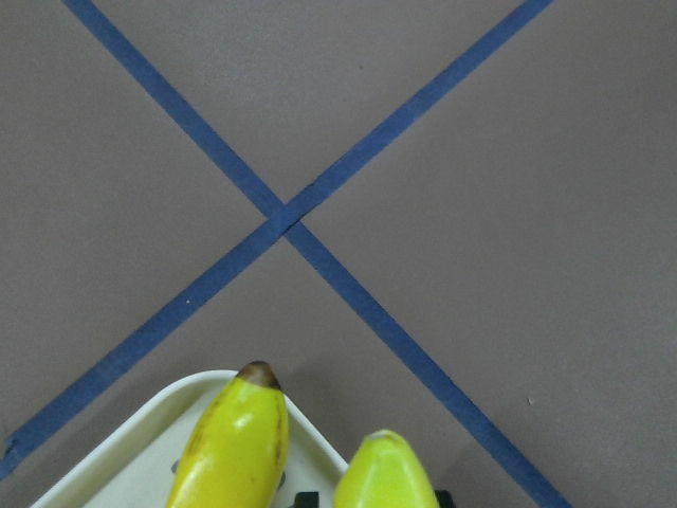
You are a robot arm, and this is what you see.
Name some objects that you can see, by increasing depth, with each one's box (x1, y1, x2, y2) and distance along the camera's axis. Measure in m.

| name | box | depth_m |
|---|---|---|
| yellow banana | [334, 430, 438, 508] | 0.130 |
| yellow banana | [166, 362, 289, 508] | 0.150 |
| white plastic tray | [33, 370, 347, 508] | 0.179 |

